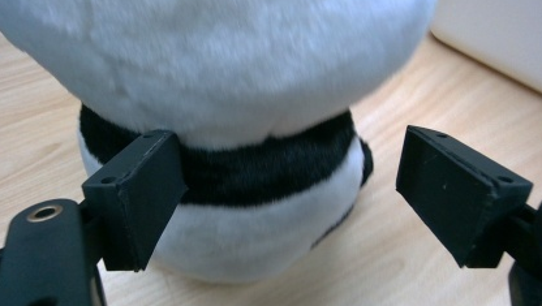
1. Depth reading at the spot at pixel (444, 164)?
8.3 cm
2. Of the two, the spot at pixel (12, 85) and the spot at pixel (300, 179), which is closest to the camera?
The spot at pixel (300, 179)
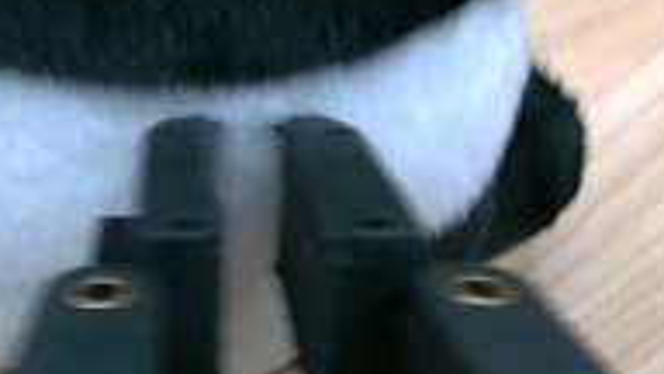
3. Depth reading at the spot at pixel (53, 348)?
6.5 cm
4. Of the two, the spot at pixel (1, 102) and the spot at pixel (351, 244), which is closest to the camera?
The spot at pixel (351, 244)
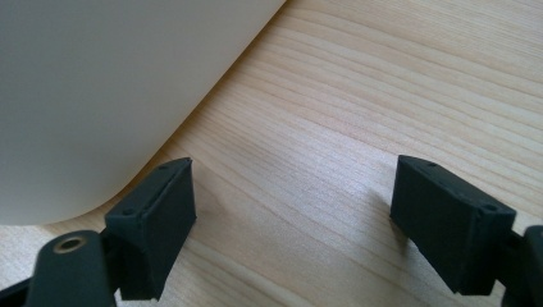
5. Depth reading at the spot at pixel (92, 39)?
9.7 cm
6. Of the two, the spot at pixel (129, 108) and the spot at pixel (254, 94), which is closest to the camera?
The spot at pixel (129, 108)
